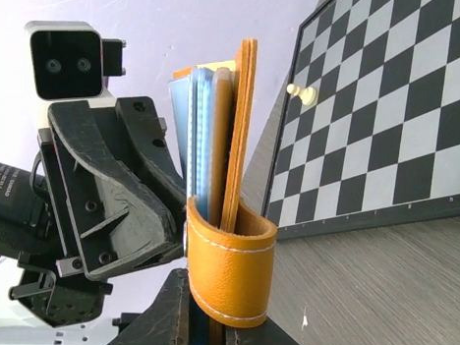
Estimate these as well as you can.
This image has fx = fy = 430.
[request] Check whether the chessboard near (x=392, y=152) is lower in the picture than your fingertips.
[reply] no
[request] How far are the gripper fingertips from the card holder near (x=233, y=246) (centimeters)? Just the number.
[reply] 6.7
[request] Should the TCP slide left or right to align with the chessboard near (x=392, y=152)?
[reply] right
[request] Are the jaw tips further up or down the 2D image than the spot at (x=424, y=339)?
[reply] up
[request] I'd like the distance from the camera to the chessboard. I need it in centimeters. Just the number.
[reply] 34.3
